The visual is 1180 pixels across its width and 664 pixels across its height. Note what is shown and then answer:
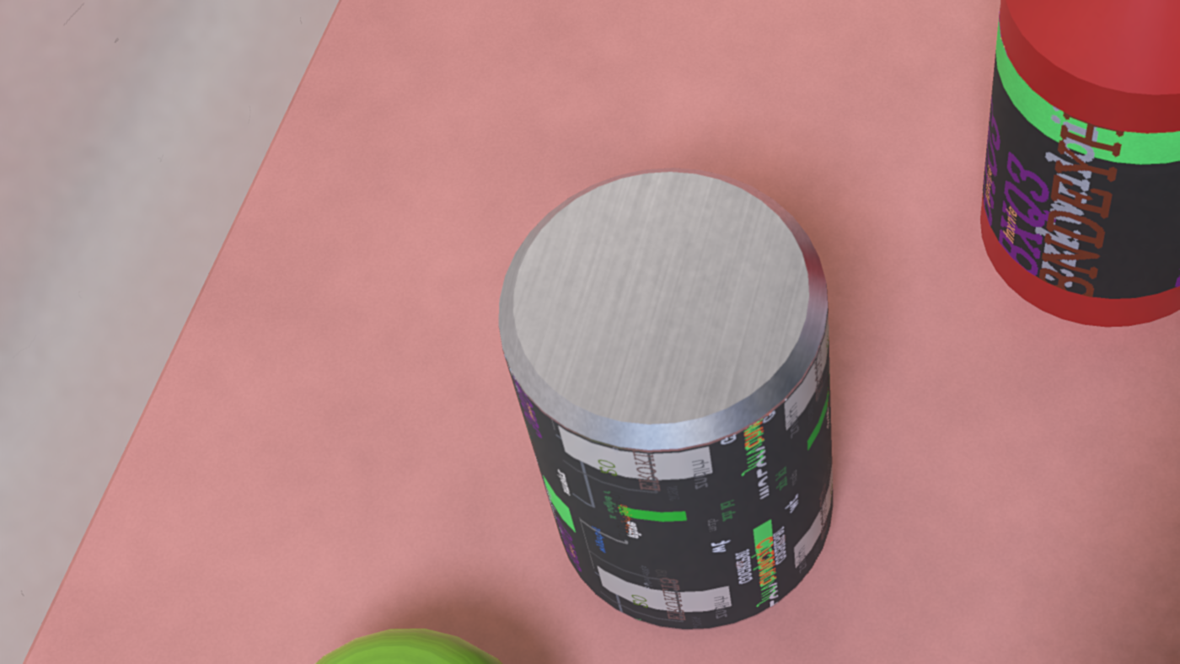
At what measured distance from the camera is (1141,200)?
1.611 feet

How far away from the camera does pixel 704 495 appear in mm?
442

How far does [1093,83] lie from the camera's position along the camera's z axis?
1.503 feet

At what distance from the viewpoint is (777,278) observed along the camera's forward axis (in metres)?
0.435

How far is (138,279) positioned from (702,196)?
0.888 feet

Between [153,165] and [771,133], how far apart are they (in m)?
0.206

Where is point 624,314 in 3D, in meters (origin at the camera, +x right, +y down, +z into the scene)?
(0.008, -0.004, 0.435)

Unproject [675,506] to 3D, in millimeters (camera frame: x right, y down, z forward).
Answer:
(19, 39, 445)

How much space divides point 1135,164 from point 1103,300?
0.208 ft

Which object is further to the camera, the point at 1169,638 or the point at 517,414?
the point at 517,414

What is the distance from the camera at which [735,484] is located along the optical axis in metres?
0.441

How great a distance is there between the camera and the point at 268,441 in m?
0.557

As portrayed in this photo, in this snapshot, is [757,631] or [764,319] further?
[757,631]

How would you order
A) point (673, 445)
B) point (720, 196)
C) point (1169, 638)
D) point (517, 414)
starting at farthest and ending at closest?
point (517, 414)
point (1169, 638)
point (720, 196)
point (673, 445)

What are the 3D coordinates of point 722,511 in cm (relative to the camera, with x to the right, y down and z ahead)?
(3.0, 4.1, 45.0)

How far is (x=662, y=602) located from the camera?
494 millimetres

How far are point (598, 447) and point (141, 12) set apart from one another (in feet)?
0.889

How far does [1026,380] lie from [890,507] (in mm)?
54

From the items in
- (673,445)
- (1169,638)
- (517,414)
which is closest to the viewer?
(673,445)

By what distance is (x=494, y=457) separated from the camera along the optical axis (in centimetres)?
54.6

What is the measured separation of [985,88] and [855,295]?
0.082 m

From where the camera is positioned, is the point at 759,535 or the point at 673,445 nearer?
the point at 673,445

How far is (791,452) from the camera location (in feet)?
1.466
